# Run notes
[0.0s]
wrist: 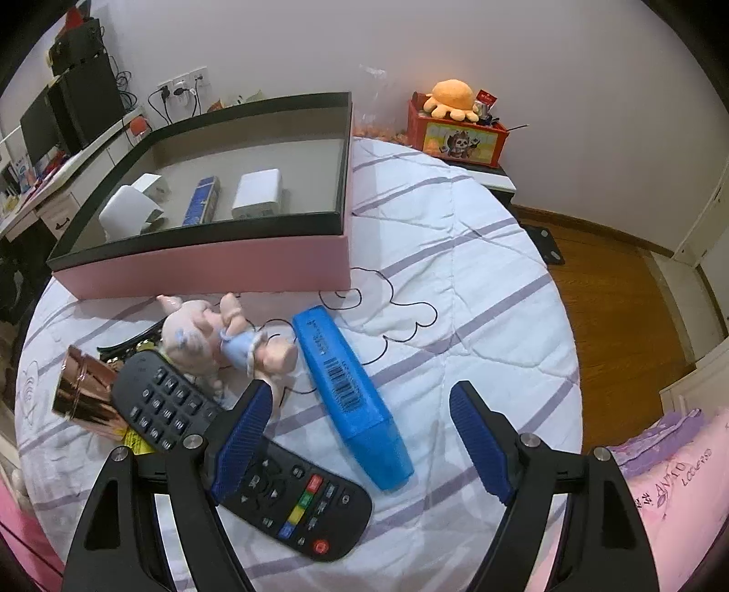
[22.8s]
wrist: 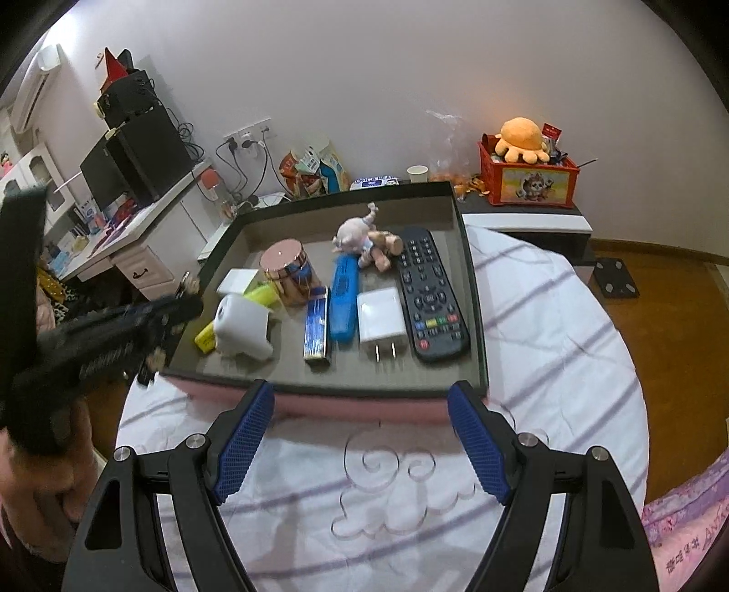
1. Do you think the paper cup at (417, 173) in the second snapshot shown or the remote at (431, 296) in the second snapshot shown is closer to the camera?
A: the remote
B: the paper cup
A
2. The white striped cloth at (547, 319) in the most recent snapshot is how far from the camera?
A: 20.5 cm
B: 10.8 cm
A
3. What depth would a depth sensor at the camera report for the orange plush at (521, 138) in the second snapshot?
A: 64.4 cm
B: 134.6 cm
A
